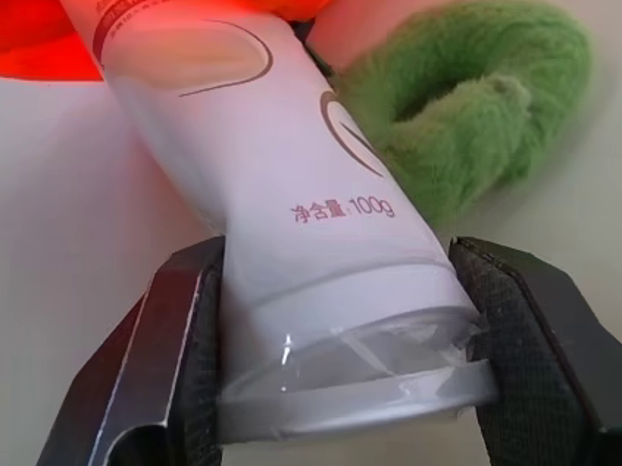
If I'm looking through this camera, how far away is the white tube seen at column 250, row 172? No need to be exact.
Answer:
9 centimetres
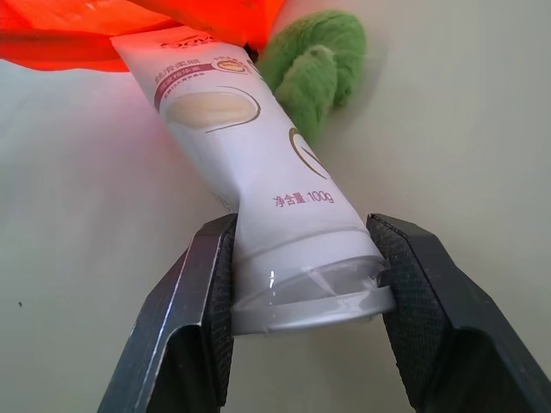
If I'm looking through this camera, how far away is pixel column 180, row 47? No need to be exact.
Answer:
13 centimetres
